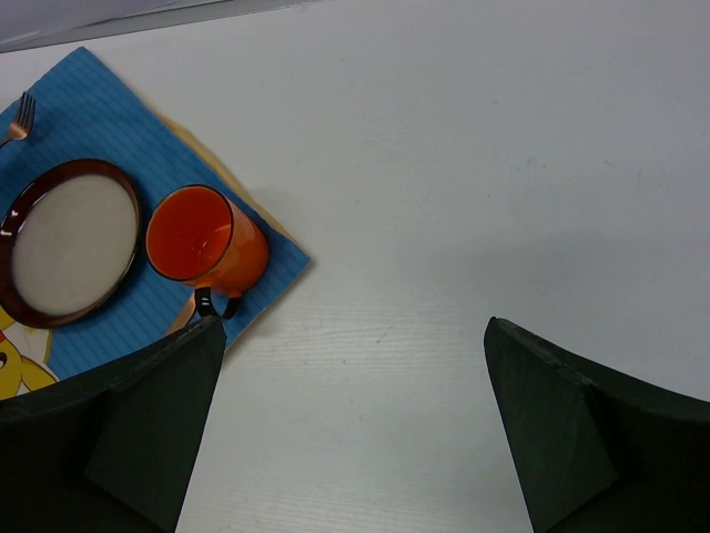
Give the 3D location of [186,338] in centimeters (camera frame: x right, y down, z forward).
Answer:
(-4.5, 2.0, 12.0)

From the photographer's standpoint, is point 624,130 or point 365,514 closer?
point 365,514

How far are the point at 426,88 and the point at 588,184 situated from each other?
0.19 m

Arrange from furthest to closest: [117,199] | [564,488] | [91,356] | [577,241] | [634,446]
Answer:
[117,199]
[91,356]
[577,241]
[564,488]
[634,446]

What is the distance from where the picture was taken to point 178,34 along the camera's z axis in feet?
1.87

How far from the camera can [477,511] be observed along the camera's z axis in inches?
13.52

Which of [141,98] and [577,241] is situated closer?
[577,241]

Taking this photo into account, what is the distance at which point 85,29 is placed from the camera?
0.63 meters

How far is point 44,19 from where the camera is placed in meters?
0.63

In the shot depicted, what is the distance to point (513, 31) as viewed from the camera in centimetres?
46.0

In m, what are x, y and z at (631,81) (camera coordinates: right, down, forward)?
(0.270, -0.176, 0.415)

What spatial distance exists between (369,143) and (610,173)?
23.0 cm

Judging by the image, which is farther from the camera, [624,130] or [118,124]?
[118,124]

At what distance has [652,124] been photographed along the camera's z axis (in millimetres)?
399

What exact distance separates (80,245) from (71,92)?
22.4 centimetres

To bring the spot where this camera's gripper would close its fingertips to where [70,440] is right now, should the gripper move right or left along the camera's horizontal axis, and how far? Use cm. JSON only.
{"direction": "left", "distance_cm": 4.6}

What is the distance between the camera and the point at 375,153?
454 millimetres

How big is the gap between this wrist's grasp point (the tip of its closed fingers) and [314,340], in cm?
27.0

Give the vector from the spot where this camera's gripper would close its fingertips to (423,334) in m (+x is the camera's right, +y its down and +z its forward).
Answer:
(0.065, 0.042, 0.242)

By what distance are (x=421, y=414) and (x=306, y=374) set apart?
10.9cm

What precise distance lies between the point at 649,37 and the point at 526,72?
119mm

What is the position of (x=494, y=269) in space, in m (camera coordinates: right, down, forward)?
(0.129, 0.004, 0.393)

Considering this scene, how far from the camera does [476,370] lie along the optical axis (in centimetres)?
37.3

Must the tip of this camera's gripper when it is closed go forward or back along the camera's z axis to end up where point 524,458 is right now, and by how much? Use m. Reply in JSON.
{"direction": "back", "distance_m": 0.035}

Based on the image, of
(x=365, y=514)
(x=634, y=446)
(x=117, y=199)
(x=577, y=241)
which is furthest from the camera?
(x=117, y=199)

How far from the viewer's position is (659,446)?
0.204 feet

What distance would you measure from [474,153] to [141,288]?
14.68 inches
